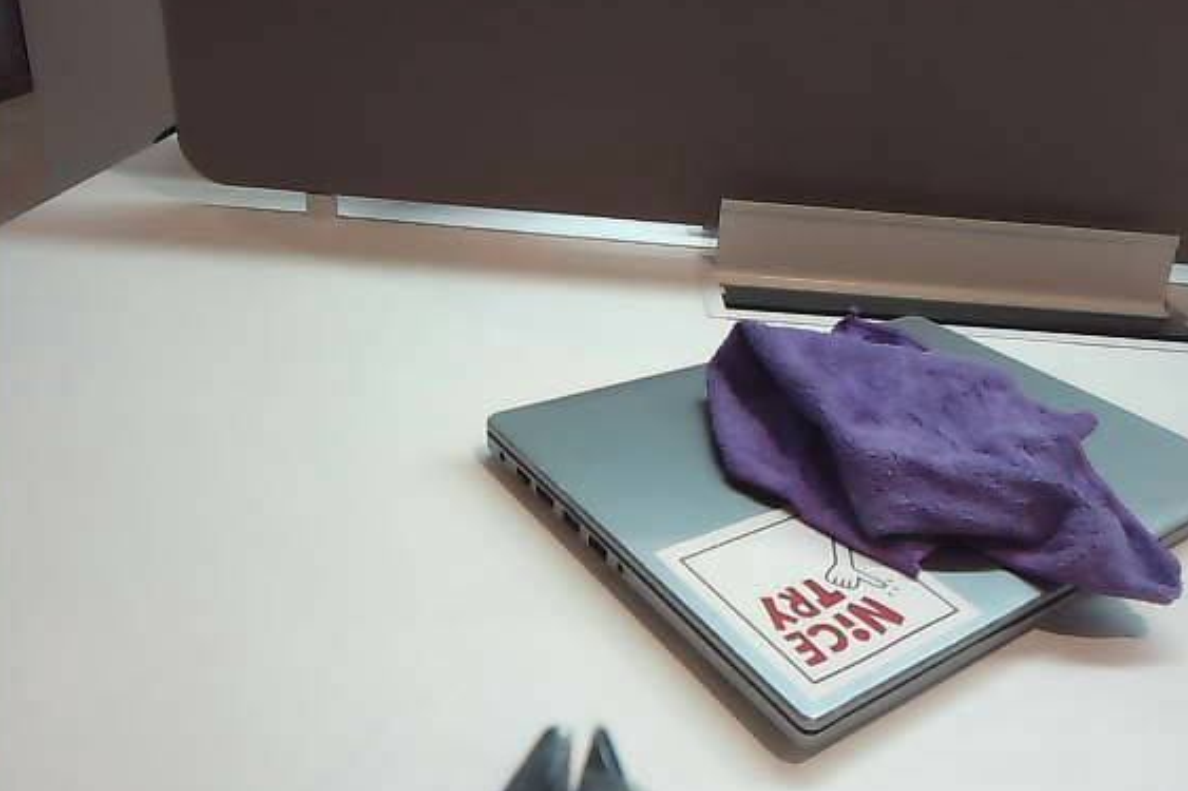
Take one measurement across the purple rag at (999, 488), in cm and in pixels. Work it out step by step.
True span ≈ 22.0 cm
Edge pixels: (707, 375), (1172, 555)
Apparent span = √((1172 - 707)² + (555 - 375)²) = 499 px
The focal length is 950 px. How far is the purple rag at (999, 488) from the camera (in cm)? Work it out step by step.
Distance = focal length · true span / apparent span = 950 · 22.0 / 499 = 41.9 cm
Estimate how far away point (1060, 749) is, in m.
0.331
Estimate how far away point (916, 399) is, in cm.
47.0
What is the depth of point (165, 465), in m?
0.434
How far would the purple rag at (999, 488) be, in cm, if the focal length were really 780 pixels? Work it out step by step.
Distance = focal length · true span / apparent span = 780 · 22.0 / 499 = 34.4 cm
